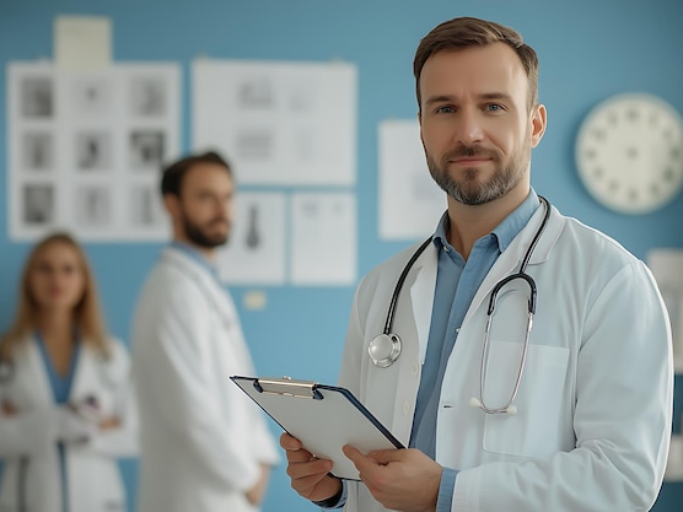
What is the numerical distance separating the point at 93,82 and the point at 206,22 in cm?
52

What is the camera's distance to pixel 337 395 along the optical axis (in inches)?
53.3

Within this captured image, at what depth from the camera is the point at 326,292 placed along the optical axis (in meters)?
4.15

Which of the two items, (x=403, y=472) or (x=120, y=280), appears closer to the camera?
(x=403, y=472)

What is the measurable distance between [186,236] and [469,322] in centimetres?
216

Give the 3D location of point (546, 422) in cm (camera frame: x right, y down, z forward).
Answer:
(30, 24, 146)

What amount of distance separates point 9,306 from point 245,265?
3.09 feet

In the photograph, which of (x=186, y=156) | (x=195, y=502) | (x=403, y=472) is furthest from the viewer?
(x=186, y=156)

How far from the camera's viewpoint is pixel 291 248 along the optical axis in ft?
13.6

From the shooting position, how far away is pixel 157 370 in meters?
3.20

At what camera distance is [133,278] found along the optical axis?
13.3ft

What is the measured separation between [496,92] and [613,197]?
291cm

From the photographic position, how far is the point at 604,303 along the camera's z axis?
1.44 m

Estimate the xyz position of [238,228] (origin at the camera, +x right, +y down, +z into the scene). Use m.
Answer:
(-0.42, -0.11, 4.11)

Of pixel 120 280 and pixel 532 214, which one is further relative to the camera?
pixel 120 280

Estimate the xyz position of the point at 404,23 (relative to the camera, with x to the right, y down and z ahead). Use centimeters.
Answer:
(26, -96, 417)

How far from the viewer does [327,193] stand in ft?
13.6

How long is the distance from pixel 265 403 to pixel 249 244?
2.61 metres

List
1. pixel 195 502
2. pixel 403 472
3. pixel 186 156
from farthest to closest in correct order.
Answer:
1. pixel 186 156
2. pixel 195 502
3. pixel 403 472

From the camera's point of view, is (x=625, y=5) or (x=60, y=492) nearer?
(x=60, y=492)

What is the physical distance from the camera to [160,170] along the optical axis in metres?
4.07

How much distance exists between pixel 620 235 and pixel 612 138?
1.37ft

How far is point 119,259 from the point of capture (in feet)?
13.3
